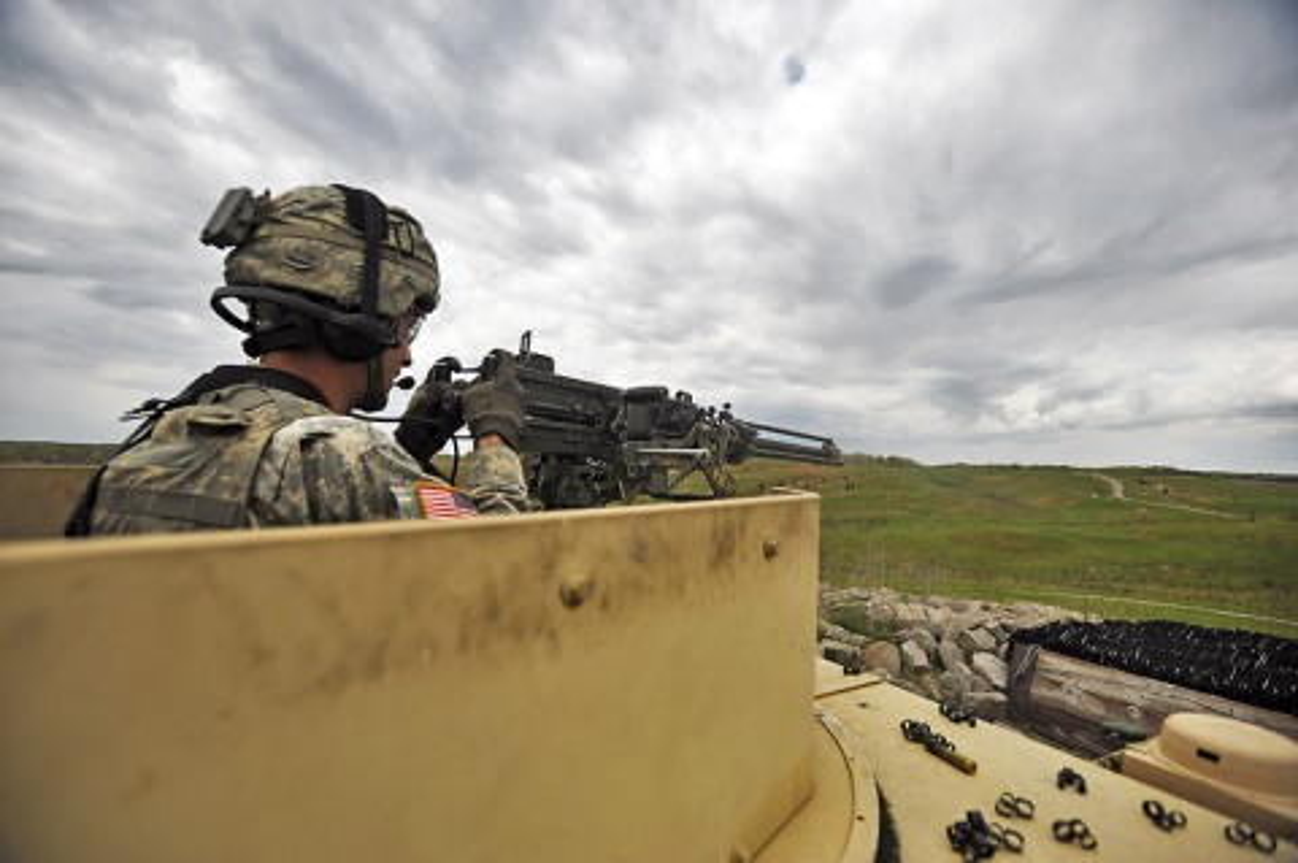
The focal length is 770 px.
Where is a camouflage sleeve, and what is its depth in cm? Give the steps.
Position in the image: (363, 477)
Opposite edges: (258, 472), (525, 485)
Apparent size = √((525 - 258)² + (485 - 472)²) = 267 px
Real size ≈ 29.8 cm
Distance = focal length · real size / apparent size = 770 · 29.8 / 267 = 85.9 cm
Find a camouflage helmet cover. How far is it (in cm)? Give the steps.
Position in the image: (336, 252)
Opposite edges: (247, 239), (439, 277)
Apparent size = √((439 - 247)² + (277 - 239)²) = 196 px
Real size ≈ 27.1 cm
Distance = focal length · real size / apparent size = 770 · 27.1 / 196 = 106.5 cm
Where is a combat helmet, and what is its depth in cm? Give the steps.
Position in the image: (320, 269)
Opposite edges: (201, 239), (439, 288)
Apparent size = √((439 - 201)² + (288 - 239)²) = 243 px
Real size ≈ 33.6 cm
Distance = focal length · real size / apparent size = 770 · 33.6 / 243 = 106.5 cm
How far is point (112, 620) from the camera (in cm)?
49.7
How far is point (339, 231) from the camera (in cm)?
108.5
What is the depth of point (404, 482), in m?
0.882
